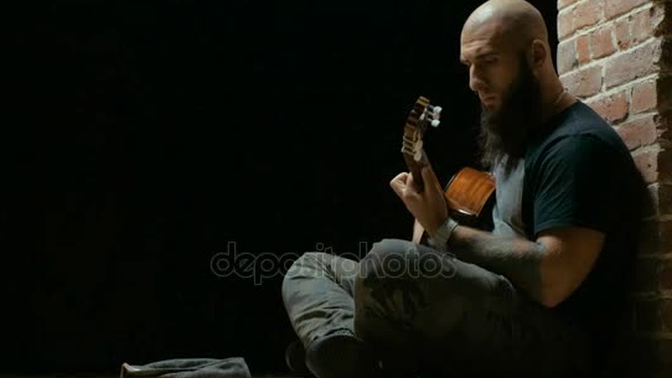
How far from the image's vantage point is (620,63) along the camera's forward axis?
17.9 feet

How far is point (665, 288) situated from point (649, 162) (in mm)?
286

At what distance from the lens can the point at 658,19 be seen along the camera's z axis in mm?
5207

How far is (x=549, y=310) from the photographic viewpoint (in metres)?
4.93

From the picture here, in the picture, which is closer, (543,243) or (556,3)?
(543,243)

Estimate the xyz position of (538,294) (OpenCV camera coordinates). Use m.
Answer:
(0.40, 0.21, 4.81)

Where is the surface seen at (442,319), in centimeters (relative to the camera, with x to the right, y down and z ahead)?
(21, 26, 479)

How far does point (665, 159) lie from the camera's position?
5.17 metres

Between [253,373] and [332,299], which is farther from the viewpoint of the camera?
[253,373]

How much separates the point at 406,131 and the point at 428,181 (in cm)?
12

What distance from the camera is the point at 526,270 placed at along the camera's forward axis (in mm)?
4794

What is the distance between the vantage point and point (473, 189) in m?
5.40

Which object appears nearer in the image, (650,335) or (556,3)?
(650,335)

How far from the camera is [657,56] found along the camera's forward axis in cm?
520

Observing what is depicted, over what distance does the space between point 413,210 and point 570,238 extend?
458 millimetres

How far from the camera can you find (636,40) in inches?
211

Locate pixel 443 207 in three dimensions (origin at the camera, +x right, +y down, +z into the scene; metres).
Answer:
(0.22, 0.04, 5.08)

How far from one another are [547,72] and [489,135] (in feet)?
0.83

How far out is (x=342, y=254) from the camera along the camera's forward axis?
911cm

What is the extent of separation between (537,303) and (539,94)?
575 millimetres

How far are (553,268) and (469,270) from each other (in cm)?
17
